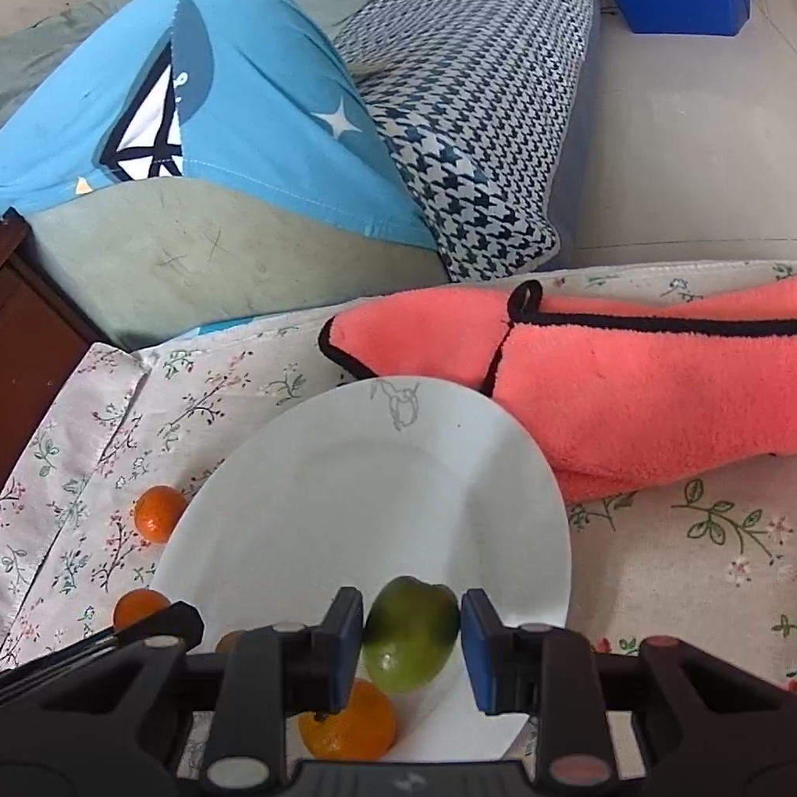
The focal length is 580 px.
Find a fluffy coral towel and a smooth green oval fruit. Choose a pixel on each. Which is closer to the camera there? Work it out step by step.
Fluffy coral towel: pixel (631, 396), depth: about 19.3 cm
Smooth green oval fruit: pixel (414, 618), depth: about 13.0 cm
Depths: 13.0 < 19.3
Answer: smooth green oval fruit
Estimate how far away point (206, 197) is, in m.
0.317
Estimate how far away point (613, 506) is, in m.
0.204
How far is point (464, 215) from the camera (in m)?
0.409
